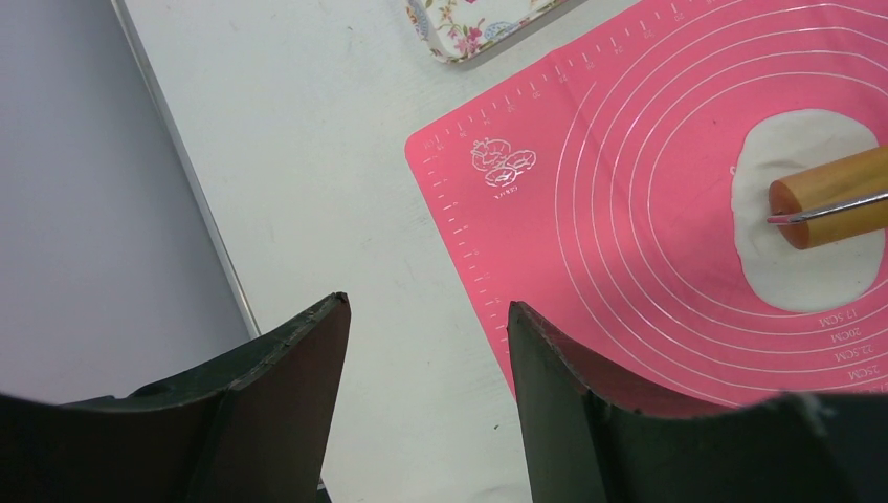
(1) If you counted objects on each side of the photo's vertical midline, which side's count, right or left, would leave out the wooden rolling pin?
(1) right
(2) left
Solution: (2)
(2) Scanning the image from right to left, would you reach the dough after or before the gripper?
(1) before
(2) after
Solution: (1)
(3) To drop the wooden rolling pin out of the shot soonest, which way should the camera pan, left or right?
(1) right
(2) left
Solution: (2)
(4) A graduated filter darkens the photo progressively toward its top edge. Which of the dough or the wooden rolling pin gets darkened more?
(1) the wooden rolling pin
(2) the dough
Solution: (1)
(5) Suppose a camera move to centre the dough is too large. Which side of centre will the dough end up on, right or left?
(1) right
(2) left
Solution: (2)
